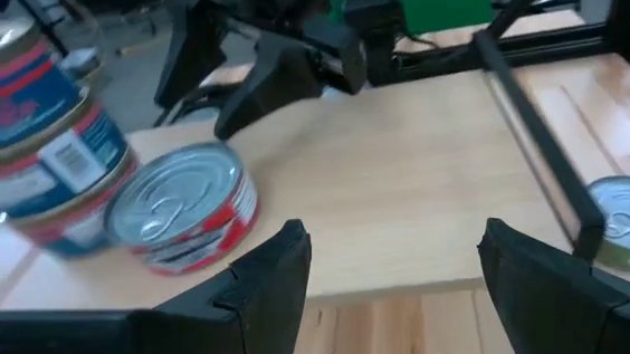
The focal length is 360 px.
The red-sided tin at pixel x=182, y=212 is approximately 7.7 cm in width.
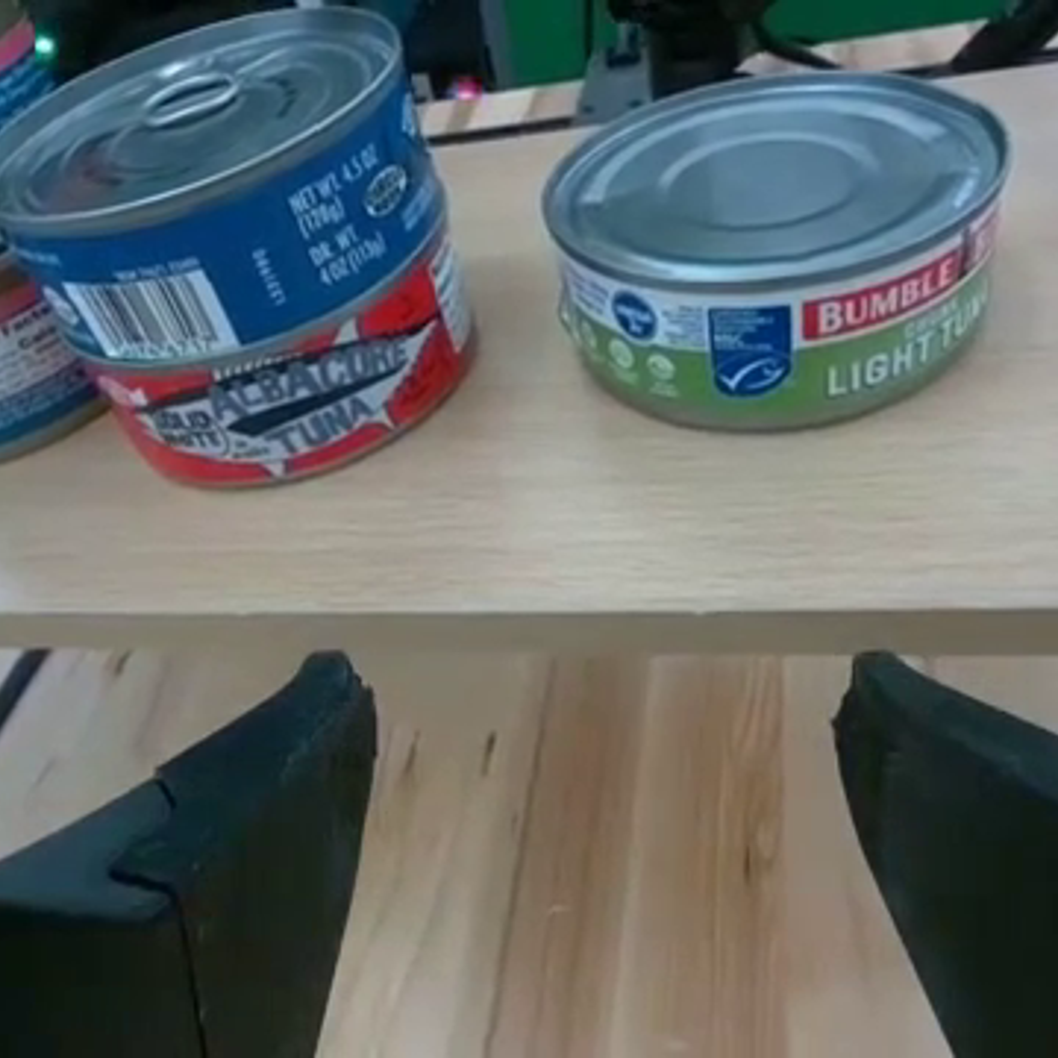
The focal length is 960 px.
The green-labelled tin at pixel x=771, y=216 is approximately 7.4 cm in width.
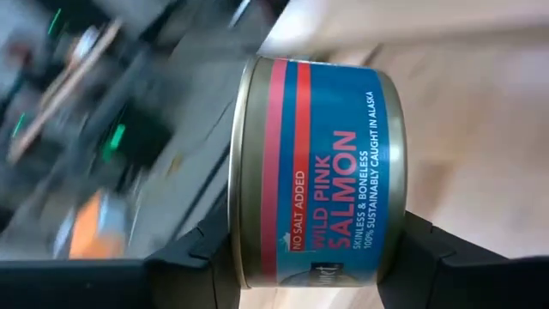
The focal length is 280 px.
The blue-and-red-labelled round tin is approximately 4.6 cm in width.
